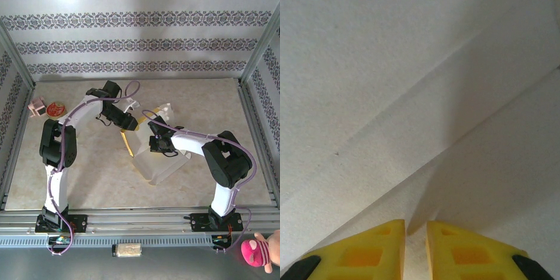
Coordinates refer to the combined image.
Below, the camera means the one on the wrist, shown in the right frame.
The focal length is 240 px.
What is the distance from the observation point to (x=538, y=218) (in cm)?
8.6

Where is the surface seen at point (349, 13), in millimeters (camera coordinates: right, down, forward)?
(-28, -50, 92)

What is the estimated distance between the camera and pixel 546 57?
81 mm

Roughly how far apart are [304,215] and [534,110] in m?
0.104

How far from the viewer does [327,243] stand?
0.338 ft

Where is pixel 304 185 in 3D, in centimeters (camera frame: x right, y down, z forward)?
(-5.1, 2.0, 10.2)

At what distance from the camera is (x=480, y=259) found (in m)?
0.071

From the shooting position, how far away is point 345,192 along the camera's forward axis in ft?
0.325

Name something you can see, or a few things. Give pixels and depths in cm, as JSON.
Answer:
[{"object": "paper box", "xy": [422, 170], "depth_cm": 9.2}]

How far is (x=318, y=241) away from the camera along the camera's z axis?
0.340 feet

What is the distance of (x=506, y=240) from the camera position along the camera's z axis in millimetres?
89

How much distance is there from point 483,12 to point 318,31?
0.065 m

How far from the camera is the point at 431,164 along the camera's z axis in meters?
0.092

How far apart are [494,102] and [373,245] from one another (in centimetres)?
6.3

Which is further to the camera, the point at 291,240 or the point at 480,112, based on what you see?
the point at 291,240

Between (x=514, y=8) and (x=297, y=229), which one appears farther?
(x=297, y=229)

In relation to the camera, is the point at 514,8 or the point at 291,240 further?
the point at 291,240

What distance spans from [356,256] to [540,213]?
0.066 m
